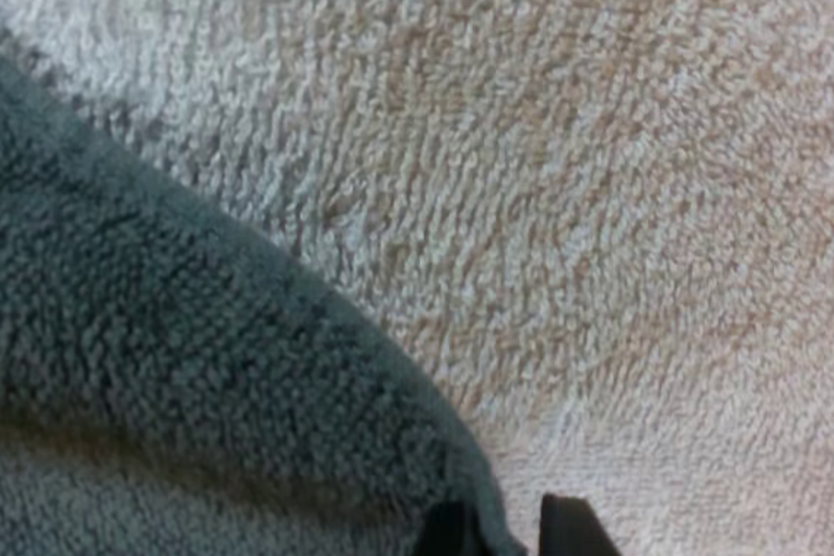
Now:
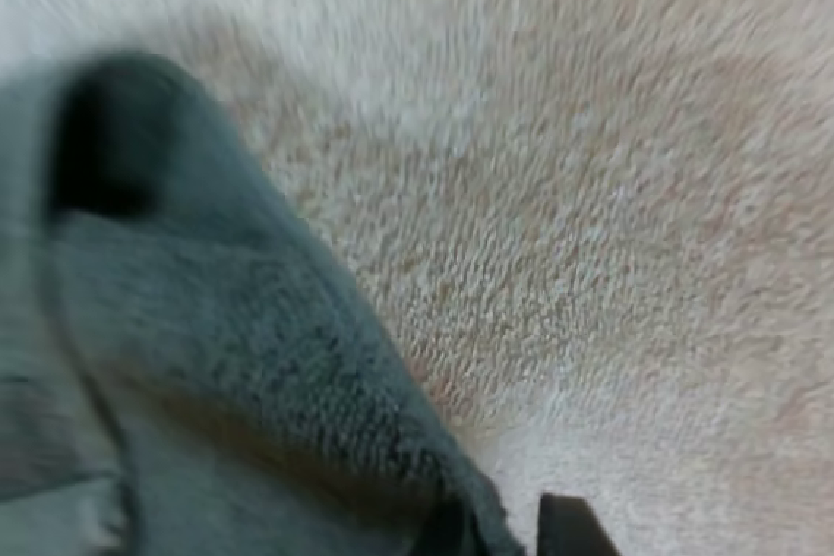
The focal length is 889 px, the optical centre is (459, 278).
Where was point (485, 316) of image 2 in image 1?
[460, 294]
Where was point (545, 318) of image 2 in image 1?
[556, 290]
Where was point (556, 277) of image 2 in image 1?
[574, 224]
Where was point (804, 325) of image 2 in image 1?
out of view
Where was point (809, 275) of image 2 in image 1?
out of view
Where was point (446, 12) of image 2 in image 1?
out of view
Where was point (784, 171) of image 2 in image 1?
out of view
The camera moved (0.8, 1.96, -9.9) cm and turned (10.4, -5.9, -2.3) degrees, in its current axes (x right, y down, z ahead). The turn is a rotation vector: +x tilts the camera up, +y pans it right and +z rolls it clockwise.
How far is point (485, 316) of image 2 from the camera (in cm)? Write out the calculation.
Same point in image 1: (460, 294)
Lens distortion: small
With the camera's turn undone = (460, 294) rotated by (-10.4, 5.9, 2.3) degrees = (549, 460)
Shift in y = 460 - 316 = 144 px
Pixels from centre = 460 - 278 = 182 px
Depth = (focal length * move down - pixels from centre * move ahead) / shift = (889 * 1.96 - 182 * (-9.9)) / 144 = (1742.44 - (-1801.8)) / 144 = 3544.24 / 144 = 24.6 cm
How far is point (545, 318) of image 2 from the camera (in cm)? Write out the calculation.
Same point in image 1: (556, 290)
Lens distortion: small
With the camera's turn undone = (556, 290) rotated by (-10.4, 5.9, 2.3) degrees = (649, 461)
Shift in y = 461 - 318 = 143 px
Pixels from centre = 461 - 278 = 183 px
Depth = (focal length * move down - pixels from centre * move ahead) / shift = (889 * 1.96 - 183 * (-9.9)) / 143 = (1742.44 - (-1811.7)) / 143 = 3554.14 / 143 = 24.9 cm
